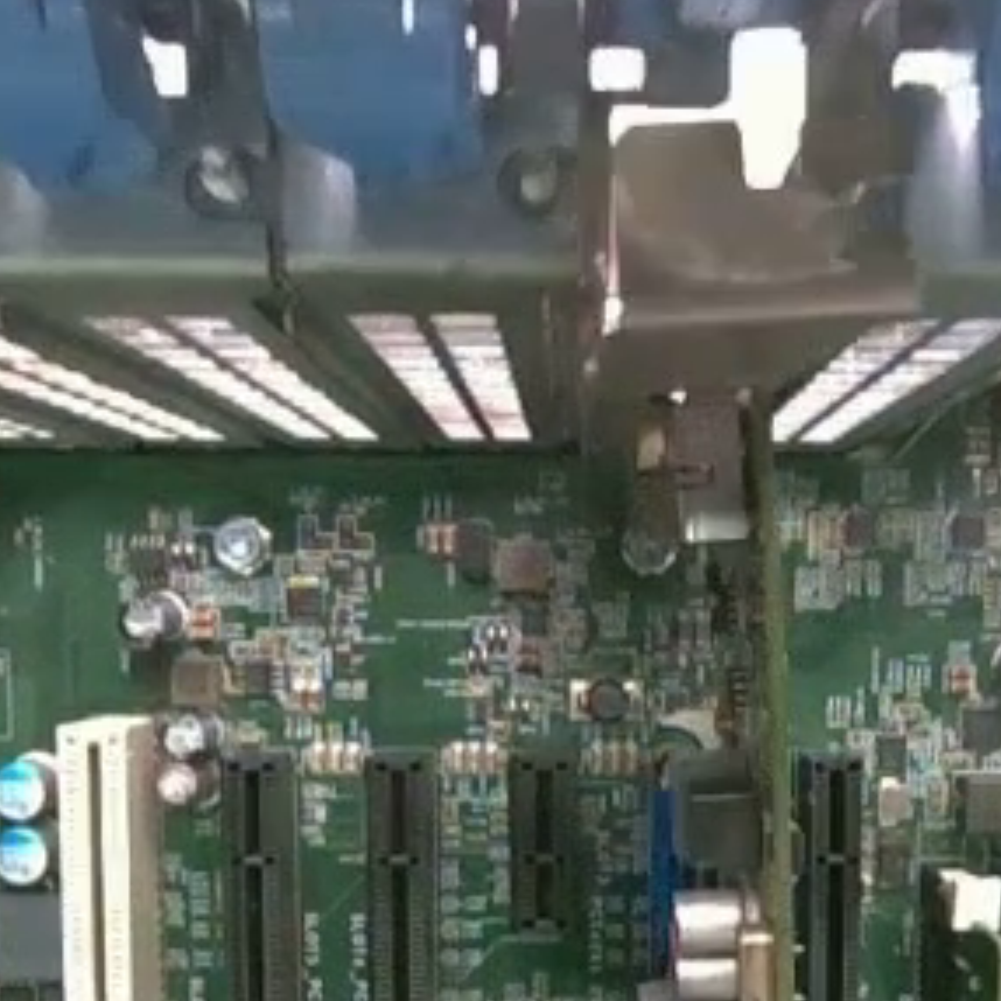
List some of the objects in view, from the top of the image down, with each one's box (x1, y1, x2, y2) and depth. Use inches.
silver capacitor: [119, 592, 189, 648]; 7.6 in
silver capacitor: [158, 710, 224, 763]; 7.6 in
black PCI slot: [508, 752, 578, 931]; 7.8 in
silver capacitor: [154, 760, 220, 808]; 7.6 in

